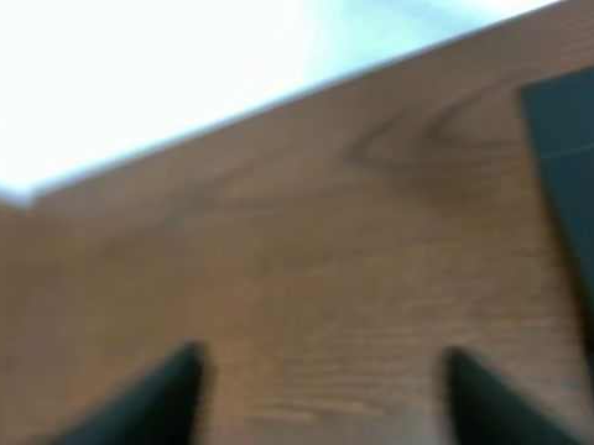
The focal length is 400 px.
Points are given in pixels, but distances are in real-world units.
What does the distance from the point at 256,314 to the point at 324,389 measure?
4.13 inches

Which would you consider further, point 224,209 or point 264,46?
point 224,209

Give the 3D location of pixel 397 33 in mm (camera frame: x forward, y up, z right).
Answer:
(405, 194, 104)

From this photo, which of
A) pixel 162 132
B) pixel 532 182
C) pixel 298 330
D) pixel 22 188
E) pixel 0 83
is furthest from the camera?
pixel 22 188

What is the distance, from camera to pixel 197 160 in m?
0.526

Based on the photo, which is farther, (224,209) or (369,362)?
(224,209)

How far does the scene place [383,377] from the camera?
35.3cm

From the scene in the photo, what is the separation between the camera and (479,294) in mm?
335

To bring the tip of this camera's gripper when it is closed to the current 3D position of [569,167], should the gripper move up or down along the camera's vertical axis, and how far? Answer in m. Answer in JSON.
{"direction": "up", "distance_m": 0.082}

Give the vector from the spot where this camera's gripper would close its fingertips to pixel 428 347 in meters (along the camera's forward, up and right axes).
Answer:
(0.247, -0.076, 0.109)

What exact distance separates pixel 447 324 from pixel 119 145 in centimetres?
48.5

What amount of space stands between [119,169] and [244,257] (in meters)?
0.262

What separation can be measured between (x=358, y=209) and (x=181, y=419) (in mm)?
344

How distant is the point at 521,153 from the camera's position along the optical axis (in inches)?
13.85

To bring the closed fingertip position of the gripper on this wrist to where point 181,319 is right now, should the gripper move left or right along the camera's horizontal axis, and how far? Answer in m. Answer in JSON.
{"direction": "left", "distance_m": 0.137}

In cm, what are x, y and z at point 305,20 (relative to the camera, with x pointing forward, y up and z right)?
(38.7, 19.5, 0.8)

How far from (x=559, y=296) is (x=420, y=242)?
0.122 metres

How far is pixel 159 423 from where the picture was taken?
0.222 feet

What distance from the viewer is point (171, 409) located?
0.238 ft

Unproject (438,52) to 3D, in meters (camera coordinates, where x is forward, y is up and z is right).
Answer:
(0.417, 0.181, 0.151)

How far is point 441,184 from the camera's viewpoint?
1.235 ft

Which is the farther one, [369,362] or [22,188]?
[22,188]

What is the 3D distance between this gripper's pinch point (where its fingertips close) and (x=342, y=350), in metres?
0.296

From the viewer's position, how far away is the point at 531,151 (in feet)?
1.142

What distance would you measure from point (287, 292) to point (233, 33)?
0.266m

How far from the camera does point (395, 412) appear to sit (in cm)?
34.0

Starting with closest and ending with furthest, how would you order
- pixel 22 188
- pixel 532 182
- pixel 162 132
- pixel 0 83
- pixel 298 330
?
1. pixel 532 182
2. pixel 298 330
3. pixel 0 83
4. pixel 162 132
5. pixel 22 188
